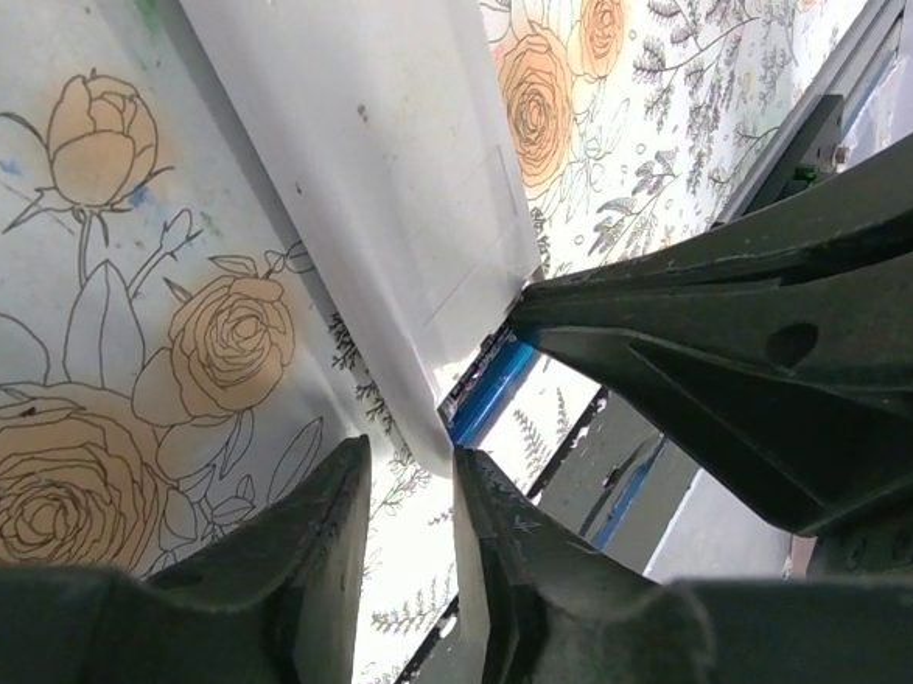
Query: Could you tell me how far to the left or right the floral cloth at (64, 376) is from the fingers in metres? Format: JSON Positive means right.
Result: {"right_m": -0.052}
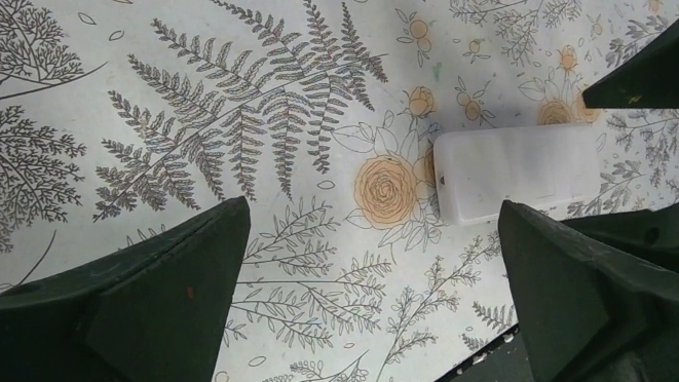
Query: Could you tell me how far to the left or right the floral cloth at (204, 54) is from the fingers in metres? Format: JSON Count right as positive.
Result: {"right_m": -0.080}
